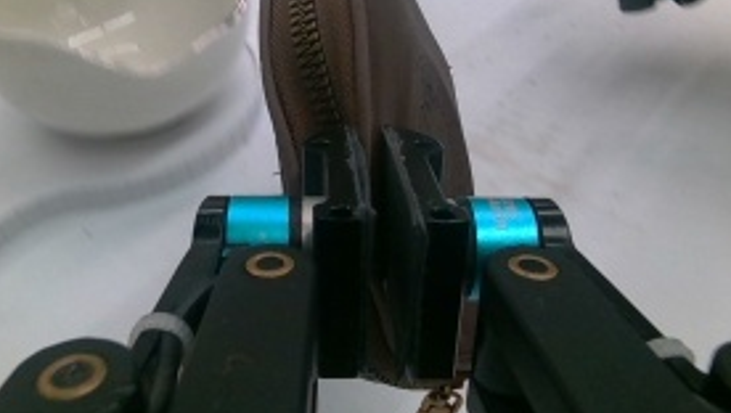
Along the camera's viewing axis, point column 361, row 197 is 3.6 in out.
A string stretched from point column 213, row 19 to point column 435, row 274 would measure 9.7 in.
As for point column 430, row 266 and point column 213, row 19, the farther away is point column 213, row 19.
The distance between the lens and point column 435, row 274 is 3.3 in.
In this photo, of point column 398, row 287 and point column 591, row 199, the more distant one is point column 591, row 199.
Point column 512, row 210 sits 3.6 in from the camera.
From point column 512, row 210 to point column 430, row 266 it is 0.7 in.
From point column 398, row 287 to point column 361, row 197 it is 0.6 in.
